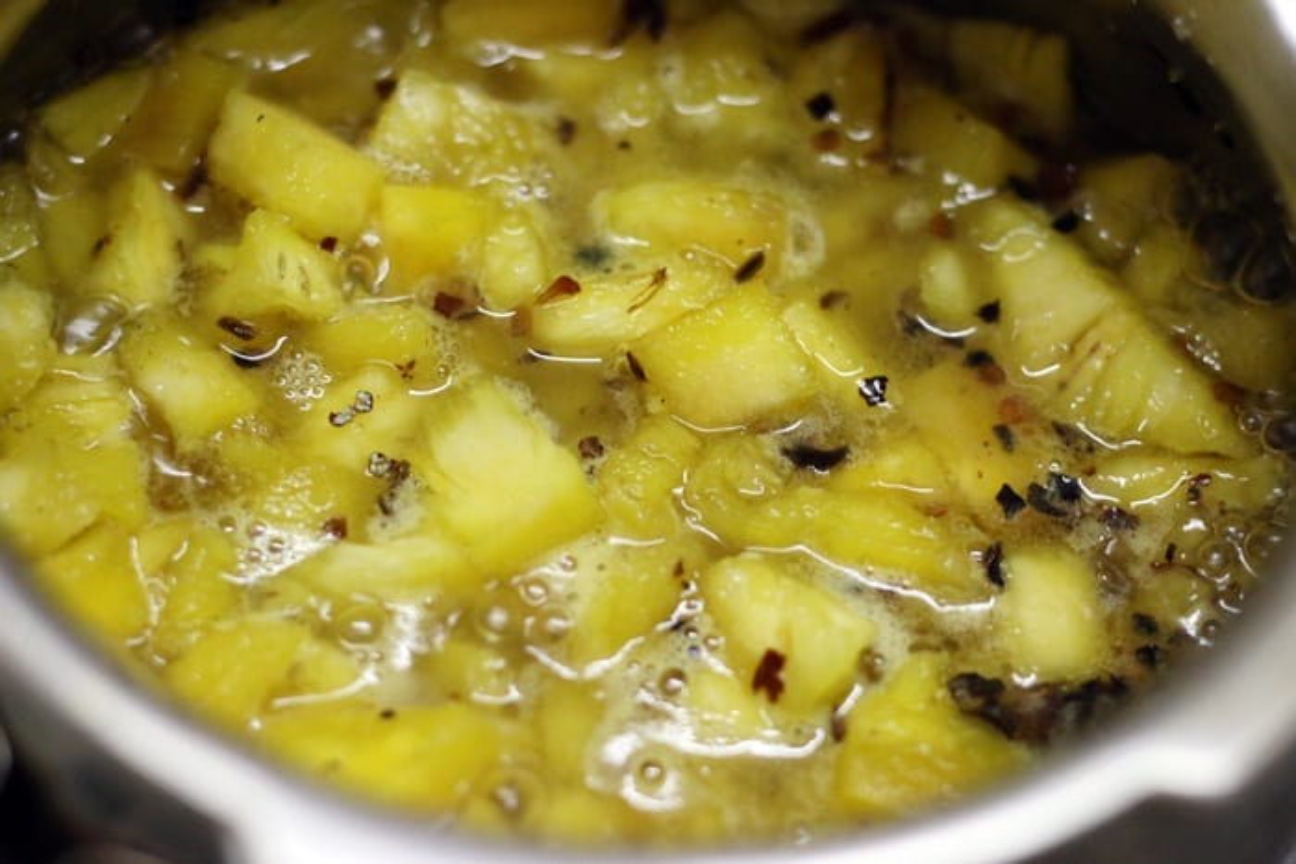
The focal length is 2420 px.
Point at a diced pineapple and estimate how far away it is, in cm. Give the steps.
Pixel: (1091, 343)
Opposite edges: (972, 224), (1243, 454)
Size in the image = sqrt((1243 - 972)**2 + (454 - 224)**2) = 355 px
Actual size ~ 4.2 cm
Depth = focal length * actual size / size in the image = 2420 * 4.2 / 355 = 28.6 cm
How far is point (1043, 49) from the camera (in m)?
0.304
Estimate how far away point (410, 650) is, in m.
0.260
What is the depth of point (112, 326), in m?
0.283
